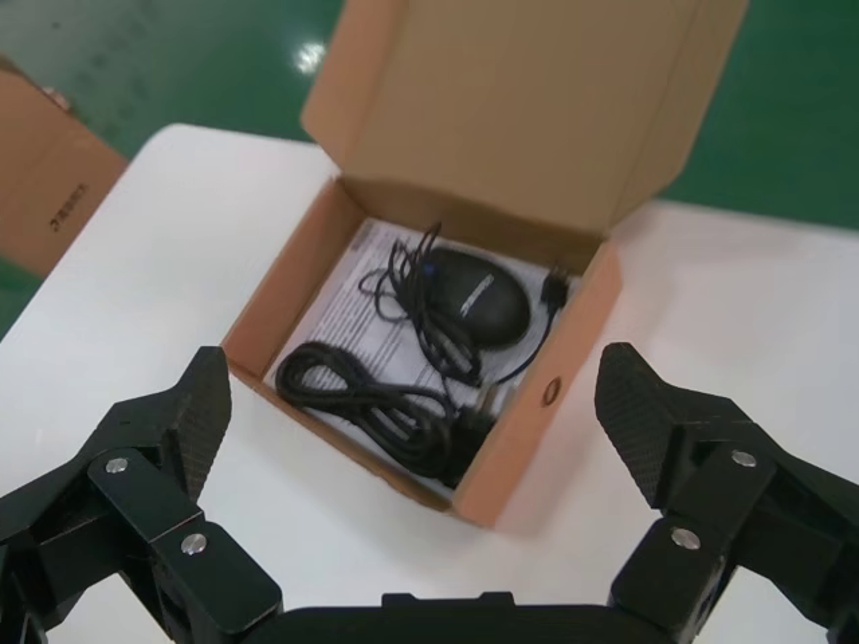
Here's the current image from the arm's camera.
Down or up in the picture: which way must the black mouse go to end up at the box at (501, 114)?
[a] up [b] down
a
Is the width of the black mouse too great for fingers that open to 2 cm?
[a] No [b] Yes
b
